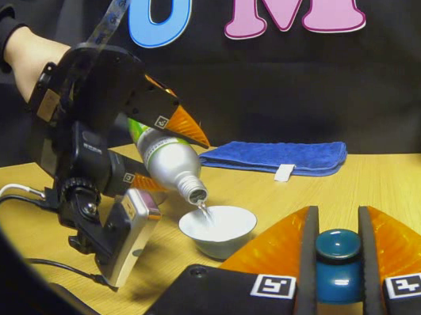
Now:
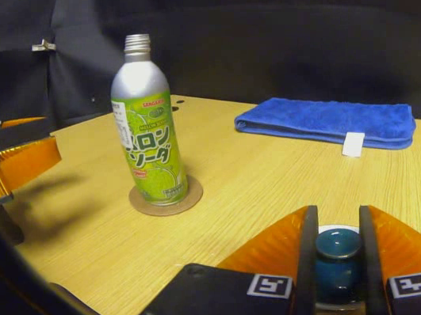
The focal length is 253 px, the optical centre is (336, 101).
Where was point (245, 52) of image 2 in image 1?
[208, 103]
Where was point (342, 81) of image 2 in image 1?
[285, 125]
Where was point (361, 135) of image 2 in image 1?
[291, 166]
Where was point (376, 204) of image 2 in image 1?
[281, 212]
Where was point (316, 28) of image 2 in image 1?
[260, 81]
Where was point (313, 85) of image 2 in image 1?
[263, 128]
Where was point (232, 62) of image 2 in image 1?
[199, 111]
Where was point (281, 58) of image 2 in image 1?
[236, 107]
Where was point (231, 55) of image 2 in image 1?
[198, 105]
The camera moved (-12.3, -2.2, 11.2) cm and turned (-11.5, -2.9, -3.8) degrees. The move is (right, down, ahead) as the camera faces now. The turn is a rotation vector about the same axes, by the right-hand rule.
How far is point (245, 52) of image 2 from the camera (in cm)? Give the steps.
In image 1: (208, 103)
Lens distortion: too large to triangulate
Estimated depth ≈ 61.0 cm
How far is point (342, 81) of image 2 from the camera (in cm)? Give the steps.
In image 1: (285, 125)
Lens distortion: small
Without the rotation = (285, 125) rotated by (11.5, 2.9, 3.8) degrees = (298, 71)
Parallax in x = 298 - 342 = -44 px
Pixels from centre = 298 - 336 = -38 px
Depth = (focal length * move right - pixels from centre * move ahead) / parallax = (253 * (-12.3) - (-38) * 11.2) / (-44) = (-3111.9 - (-425.6)) / (-44) = -2686.3 / (-44) = 61.1 cm
